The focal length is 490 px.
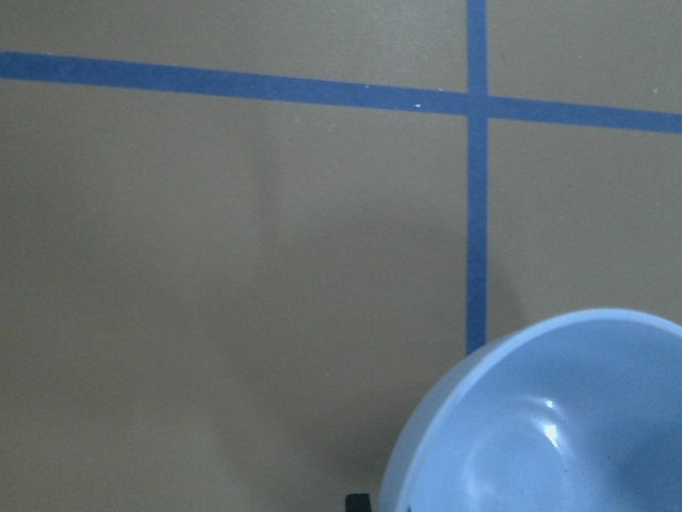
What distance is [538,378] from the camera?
18.3 centimetres

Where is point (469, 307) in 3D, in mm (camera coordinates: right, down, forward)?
(57, 22, 218)

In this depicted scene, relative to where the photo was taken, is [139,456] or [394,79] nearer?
[139,456]

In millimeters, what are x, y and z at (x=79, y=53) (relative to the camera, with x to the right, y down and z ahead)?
(-96, -75, 180)

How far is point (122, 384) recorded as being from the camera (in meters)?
0.18

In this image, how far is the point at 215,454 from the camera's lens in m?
0.19

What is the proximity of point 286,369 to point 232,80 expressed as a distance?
0.12m

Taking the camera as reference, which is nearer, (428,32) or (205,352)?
(205,352)

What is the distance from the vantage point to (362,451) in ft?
0.67

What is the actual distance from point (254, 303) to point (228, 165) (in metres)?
0.06

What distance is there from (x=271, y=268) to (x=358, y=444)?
81 mm

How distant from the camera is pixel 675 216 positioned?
0.25 m

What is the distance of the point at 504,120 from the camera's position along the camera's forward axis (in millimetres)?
223

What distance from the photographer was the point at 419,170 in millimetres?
213

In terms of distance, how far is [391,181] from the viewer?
0.688ft

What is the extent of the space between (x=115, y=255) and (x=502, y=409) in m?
0.15

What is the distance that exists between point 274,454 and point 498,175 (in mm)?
153

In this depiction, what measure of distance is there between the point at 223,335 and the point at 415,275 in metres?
0.08

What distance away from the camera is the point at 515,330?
22.4cm

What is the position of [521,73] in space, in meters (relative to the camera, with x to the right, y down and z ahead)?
(0.083, -0.085, 0.226)

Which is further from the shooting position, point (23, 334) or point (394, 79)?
point (394, 79)
